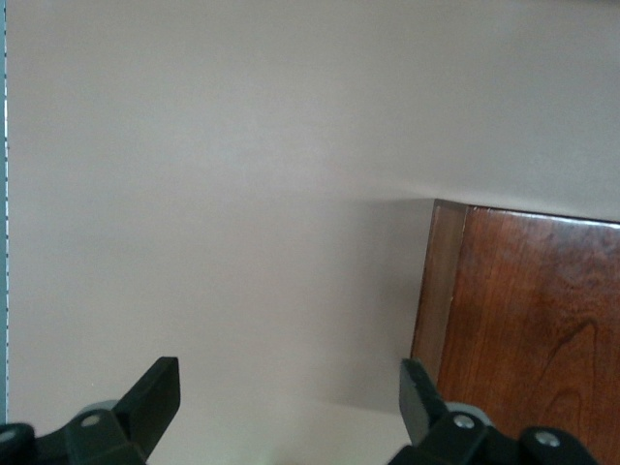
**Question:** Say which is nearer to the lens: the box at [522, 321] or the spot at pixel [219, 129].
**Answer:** box at [522, 321]

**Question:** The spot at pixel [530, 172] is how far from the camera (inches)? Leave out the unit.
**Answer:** 24.2

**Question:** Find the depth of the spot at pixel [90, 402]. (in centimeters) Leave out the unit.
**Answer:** 79.1

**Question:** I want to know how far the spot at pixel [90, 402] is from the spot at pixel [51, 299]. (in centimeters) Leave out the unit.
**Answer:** 23.3

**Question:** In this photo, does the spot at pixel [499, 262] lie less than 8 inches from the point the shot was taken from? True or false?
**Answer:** false

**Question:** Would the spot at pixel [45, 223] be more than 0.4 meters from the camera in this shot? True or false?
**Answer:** true

